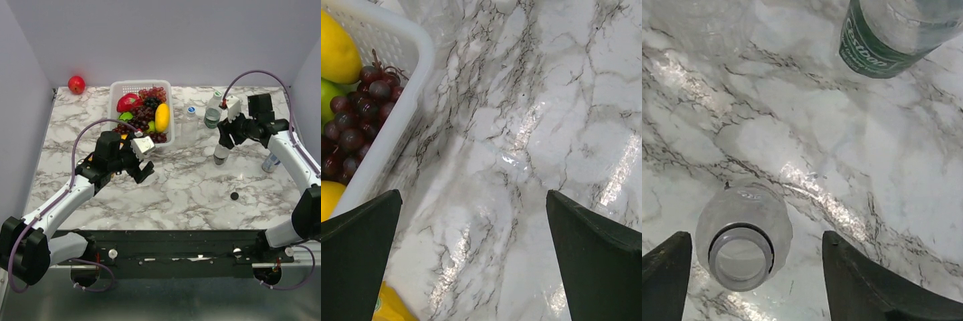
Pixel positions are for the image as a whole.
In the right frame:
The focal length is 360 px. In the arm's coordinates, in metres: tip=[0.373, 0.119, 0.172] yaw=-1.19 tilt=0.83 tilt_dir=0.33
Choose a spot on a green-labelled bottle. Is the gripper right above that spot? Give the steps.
Green-labelled bottle: at (885, 29)
Going straight down, the gripper lands at: (755, 234)
Offset right in the image ≈ 0.070 m
Offset up in the image ≈ 0.102 m
Image right, in the arm's axes = (cos(yaw), sin(yaw)) = (cos(-1.19), sin(-1.19)) = (0.372, -0.928)
Image up, in the arm's axes = (-sin(yaw), cos(yaw)) = (0.928, 0.372)
Move = offset right · image right + offset up · image up = 0.070 · (0.372, -0.928) + 0.102 · (0.928, 0.372) = (0.121, -0.027) m
Goal = tip + move = (0.373, 0.119) + (0.121, -0.027) = (0.494, 0.092) m
Length of the move = √(0.121² + (-0.027)²) = 0.124 m
Lined up (within 0.02 m)? 0.124 ≥ 0.02, so no
